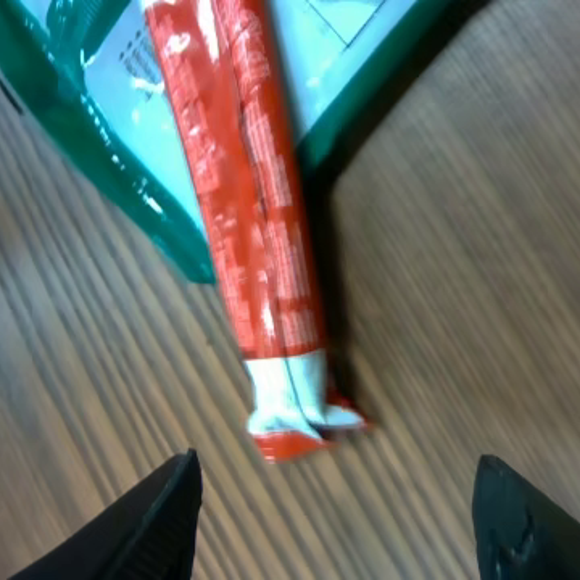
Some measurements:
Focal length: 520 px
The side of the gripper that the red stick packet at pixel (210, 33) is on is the left.
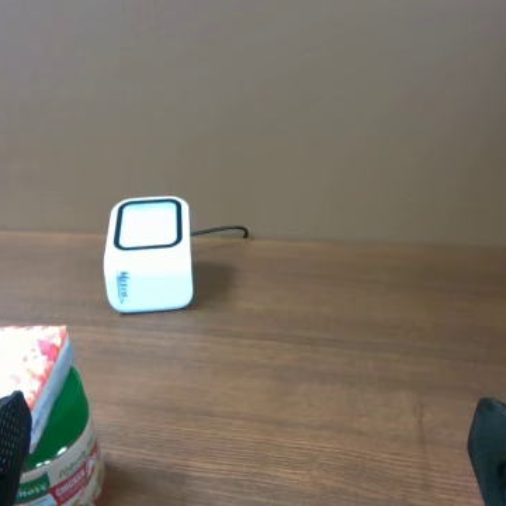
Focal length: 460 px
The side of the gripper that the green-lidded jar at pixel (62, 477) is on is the left.
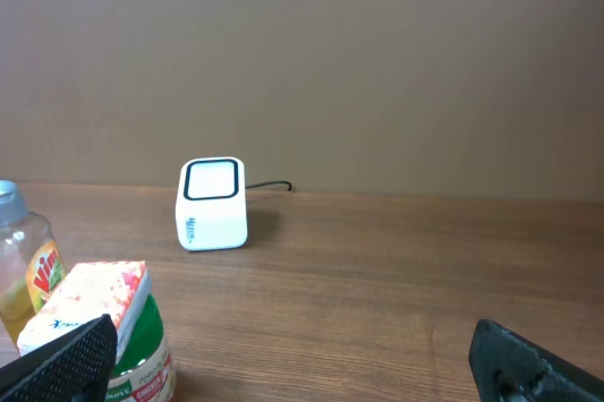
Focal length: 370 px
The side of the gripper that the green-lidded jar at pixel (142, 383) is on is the left.
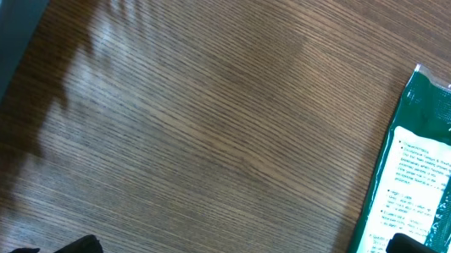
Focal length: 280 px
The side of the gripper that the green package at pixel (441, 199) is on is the right.
